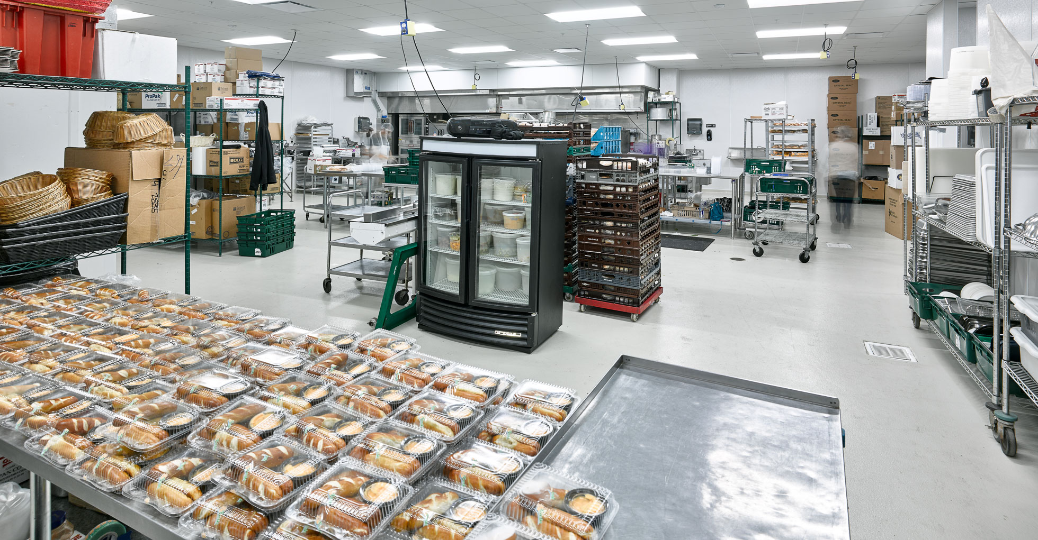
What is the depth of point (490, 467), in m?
1.283
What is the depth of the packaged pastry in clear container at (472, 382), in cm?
165.6
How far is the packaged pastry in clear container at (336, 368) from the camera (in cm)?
176.3
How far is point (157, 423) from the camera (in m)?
1.405
